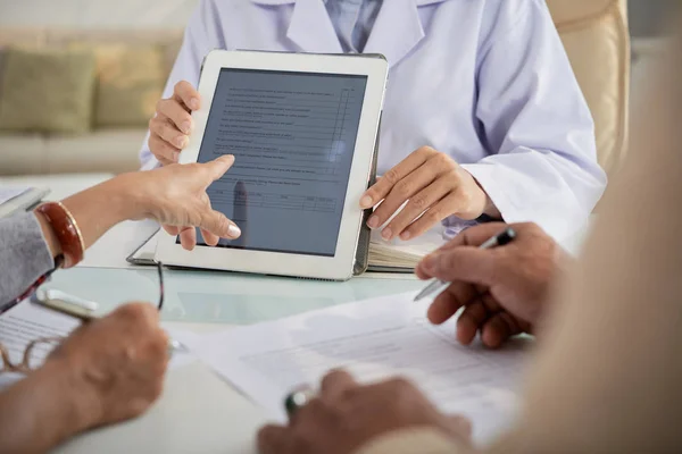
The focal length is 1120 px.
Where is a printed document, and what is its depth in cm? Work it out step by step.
Location: (369, 358)
Opposite edges: (199, 342), (517, 373)
Size in the image = √((517 − 199)² + (373 − 342)²) = 320 px
Physical size ≈ 28.8 cm
Distance from the camera = focal length × physical size ÷ size in the image = 1120 × 28.8 ÷ 320 = 100.8 cm
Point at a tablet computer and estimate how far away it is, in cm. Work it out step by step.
Location: (288, 160)
Opposite edges: (272, 274), (304, 53)
Size in the image = √((304 − 272)² + (274 − 53)²) = 223 px
Physical size ≈ 25.2 cm
Distance from the camera = focal length × physical size ÷ size in the image = 1120 × 25.2 ÷ 223 = 126.6 cm
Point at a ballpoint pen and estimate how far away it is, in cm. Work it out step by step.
Location: (488, 244)
Opposite edges: (415, 300), (513, 229)
Size in the image = √((513 − 415)² + (300 − 229)²) = 121 px
Physical size ≈ 11.2 cm
Distance from the camera = focal length × physical size ÷ size in the image = 1120 × 11.2 ÷ 121 = 103.7 cm
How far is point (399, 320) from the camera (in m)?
1.090
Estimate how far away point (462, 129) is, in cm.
153.0
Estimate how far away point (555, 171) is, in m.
1.409
